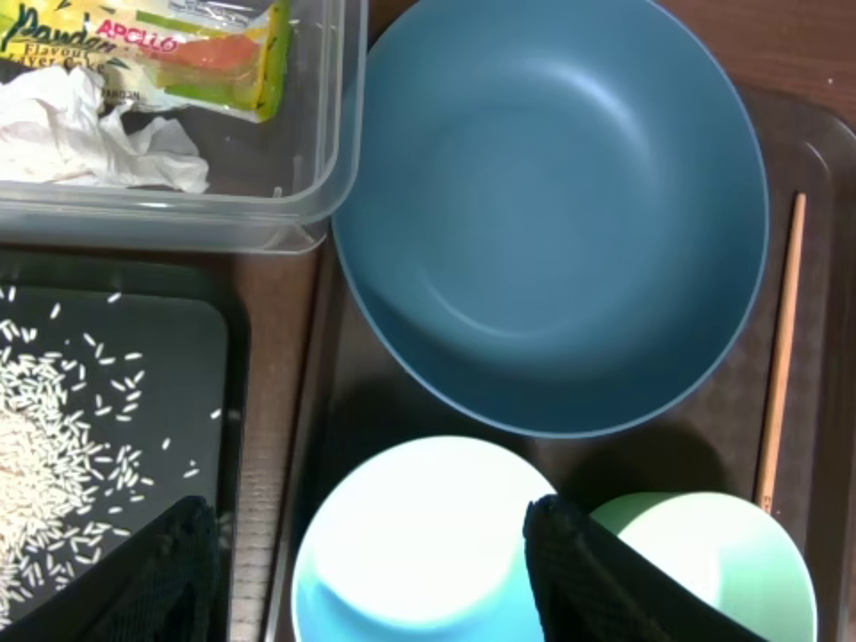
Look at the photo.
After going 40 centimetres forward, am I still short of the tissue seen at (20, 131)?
no
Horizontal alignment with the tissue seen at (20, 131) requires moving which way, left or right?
left
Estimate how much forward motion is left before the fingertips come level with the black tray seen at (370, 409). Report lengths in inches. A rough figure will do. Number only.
6
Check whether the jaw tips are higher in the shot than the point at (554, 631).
yes
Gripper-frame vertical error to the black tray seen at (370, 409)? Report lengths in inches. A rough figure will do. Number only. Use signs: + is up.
-3
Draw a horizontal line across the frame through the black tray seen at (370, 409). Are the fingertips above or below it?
below
